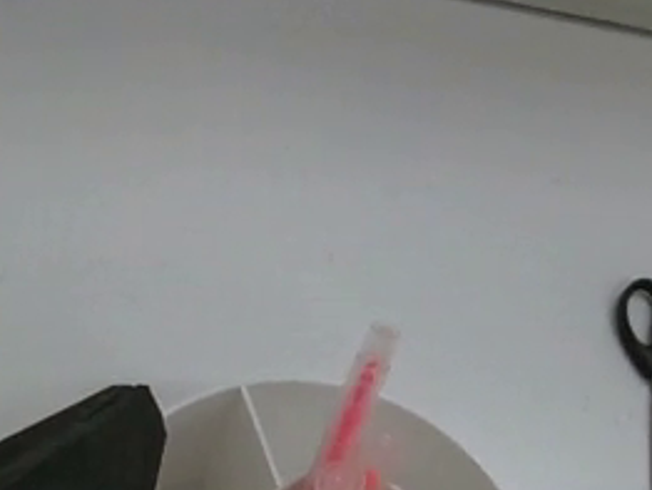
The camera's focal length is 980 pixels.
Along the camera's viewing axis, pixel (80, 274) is 43 centimetres out.
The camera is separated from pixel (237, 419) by 31 centimetres.
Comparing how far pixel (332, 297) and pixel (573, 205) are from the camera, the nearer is pixel (332, 297).
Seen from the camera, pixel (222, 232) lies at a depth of 46 centimetres.
